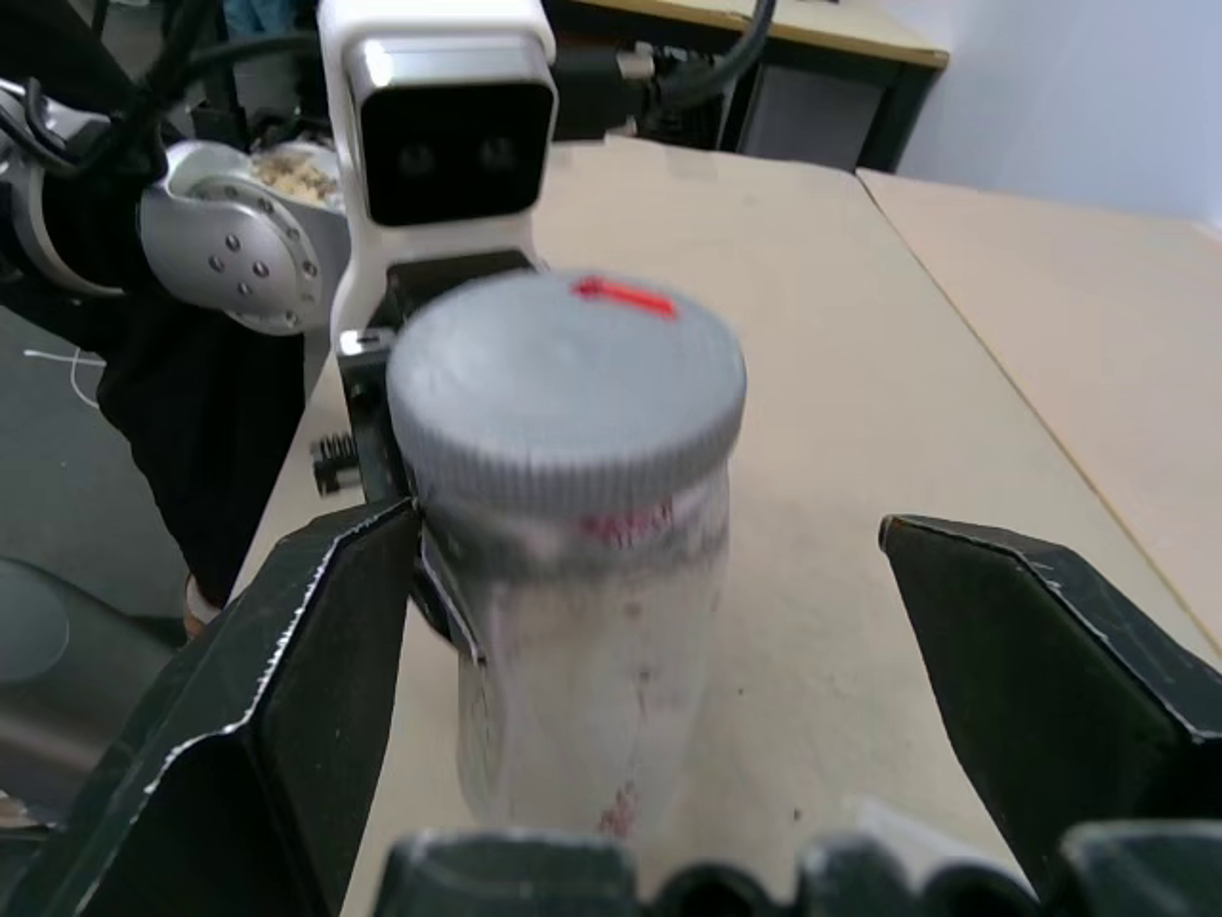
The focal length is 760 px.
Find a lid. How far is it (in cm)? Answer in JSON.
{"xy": [548, 392], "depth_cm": 10.0}
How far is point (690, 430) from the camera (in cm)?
9.6
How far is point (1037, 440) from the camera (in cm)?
40.5
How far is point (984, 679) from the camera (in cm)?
8.0
